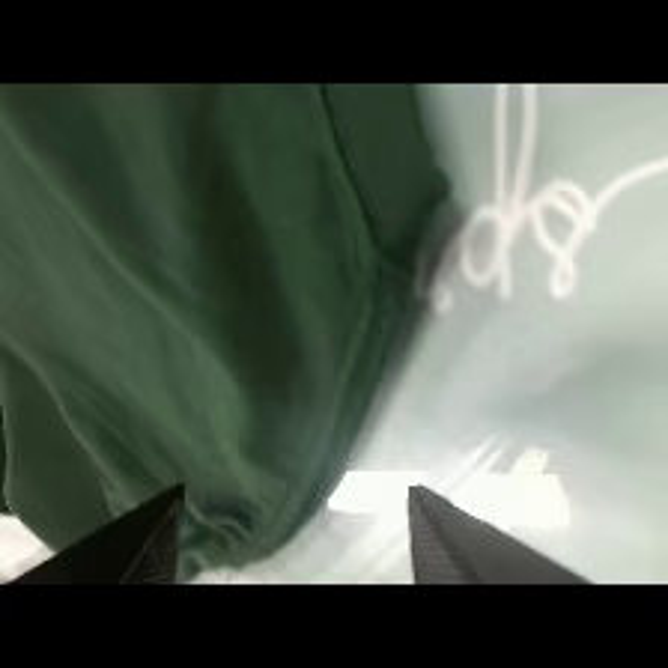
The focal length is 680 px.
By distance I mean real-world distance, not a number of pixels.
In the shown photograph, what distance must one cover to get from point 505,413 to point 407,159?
61 millimetres

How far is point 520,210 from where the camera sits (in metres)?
0.132

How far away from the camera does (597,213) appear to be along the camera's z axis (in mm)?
122

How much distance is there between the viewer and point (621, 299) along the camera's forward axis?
0.124 metres

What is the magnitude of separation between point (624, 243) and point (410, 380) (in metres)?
0.065

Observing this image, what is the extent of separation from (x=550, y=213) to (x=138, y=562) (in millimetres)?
110

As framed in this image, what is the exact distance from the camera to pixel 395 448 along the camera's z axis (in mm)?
188

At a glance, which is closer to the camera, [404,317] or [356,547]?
[404,317]

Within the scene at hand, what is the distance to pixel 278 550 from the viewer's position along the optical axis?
25.4 cm

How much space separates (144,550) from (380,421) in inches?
2.82

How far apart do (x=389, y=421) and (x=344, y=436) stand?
0.019m

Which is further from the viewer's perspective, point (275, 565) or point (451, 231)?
point (275, 565)

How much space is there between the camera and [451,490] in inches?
7.13

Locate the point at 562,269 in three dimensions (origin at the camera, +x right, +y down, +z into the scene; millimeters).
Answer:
(52, -20, 131)

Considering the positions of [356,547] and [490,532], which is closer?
[490,532]

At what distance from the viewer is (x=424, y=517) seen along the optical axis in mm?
178

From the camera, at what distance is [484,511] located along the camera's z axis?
17.6cm

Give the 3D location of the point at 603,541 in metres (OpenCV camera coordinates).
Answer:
(0.071, 0.038, 0.155)

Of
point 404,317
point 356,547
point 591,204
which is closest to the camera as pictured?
point 591,204

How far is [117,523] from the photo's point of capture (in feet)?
0.525

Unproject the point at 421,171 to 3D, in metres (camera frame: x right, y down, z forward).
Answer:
(0.027, -0.042, 0.142)

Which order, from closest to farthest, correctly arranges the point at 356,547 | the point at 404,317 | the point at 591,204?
the point at 591,204, the point at 404,317, the point at 356,547

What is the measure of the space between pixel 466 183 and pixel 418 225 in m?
0.015
